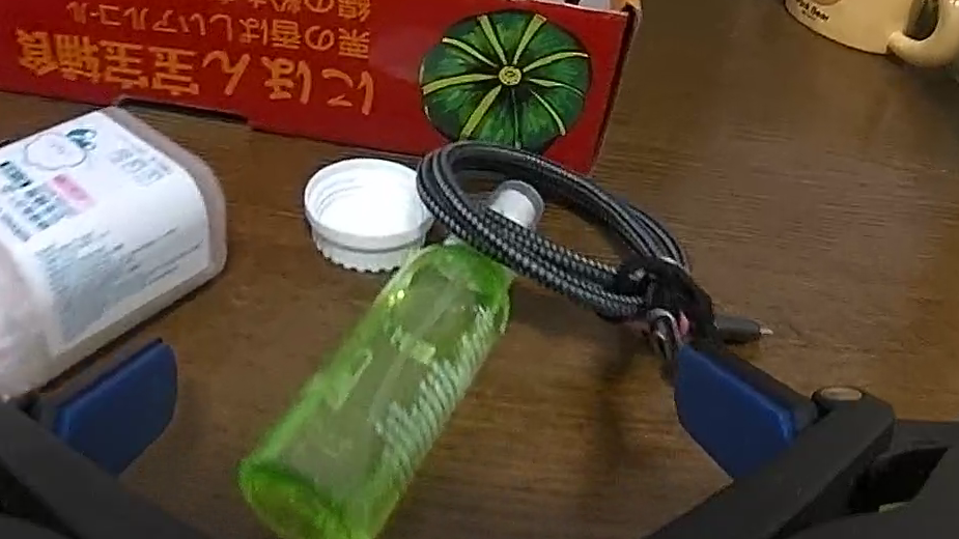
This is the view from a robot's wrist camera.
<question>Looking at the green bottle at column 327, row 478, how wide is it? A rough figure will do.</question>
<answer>3 cm</answer>
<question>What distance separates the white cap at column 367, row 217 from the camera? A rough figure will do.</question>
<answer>Approximately 24 cm.</answer>
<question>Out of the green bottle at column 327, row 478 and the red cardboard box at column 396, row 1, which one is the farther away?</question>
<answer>It's the red cardboard box.</answer>
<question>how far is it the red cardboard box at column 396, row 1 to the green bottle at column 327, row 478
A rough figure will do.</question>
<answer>About 16 cm, straight-line.</answer>
